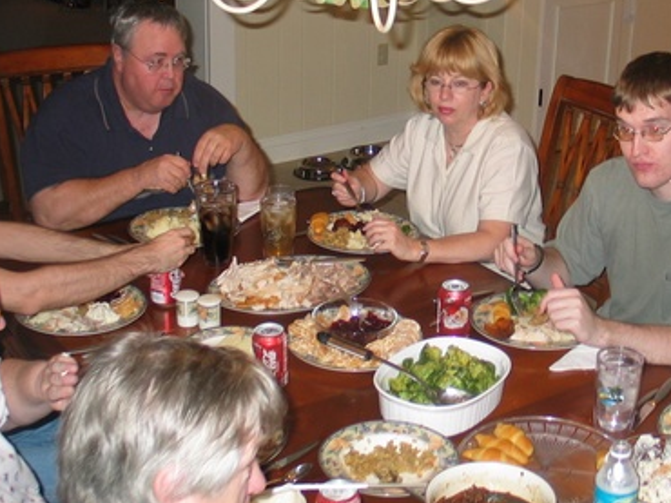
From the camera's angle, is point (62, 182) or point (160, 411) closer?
point (160, 411)

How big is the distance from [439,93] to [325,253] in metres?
0.51

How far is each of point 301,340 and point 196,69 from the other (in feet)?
10.6

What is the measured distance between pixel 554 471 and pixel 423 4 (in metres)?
4.20

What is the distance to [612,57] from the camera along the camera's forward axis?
19.0 feet

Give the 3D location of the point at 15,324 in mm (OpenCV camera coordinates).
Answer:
(-652, 146, 2183)

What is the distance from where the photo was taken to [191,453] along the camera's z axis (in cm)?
121

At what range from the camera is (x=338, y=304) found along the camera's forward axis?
2.20m

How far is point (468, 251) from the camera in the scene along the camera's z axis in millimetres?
2469

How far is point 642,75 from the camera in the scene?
2.11 m

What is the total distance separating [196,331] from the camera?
2122 millimetres

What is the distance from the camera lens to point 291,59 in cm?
534

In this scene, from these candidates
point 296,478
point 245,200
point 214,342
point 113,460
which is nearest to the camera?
point 113,460

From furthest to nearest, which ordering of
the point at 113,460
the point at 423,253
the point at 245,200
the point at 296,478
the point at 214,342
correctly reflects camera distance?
the point at 245,200
the point at 423,253
the point at 214,342
the point at 296,478
the point at 113,460

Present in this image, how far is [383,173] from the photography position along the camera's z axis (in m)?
2.92

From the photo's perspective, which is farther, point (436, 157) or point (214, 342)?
point (436, 157)

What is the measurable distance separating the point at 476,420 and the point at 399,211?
10.2ft

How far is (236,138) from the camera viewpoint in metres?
2.83

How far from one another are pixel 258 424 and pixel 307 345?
2.64 feet

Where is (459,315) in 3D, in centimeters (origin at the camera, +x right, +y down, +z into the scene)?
(25, 13, 210)

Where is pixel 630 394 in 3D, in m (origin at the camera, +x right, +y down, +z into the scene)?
(0.52, 0.25, 1.79)

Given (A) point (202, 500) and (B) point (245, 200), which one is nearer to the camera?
(A) point (202, 500)

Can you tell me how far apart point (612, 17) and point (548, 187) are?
1612 mm
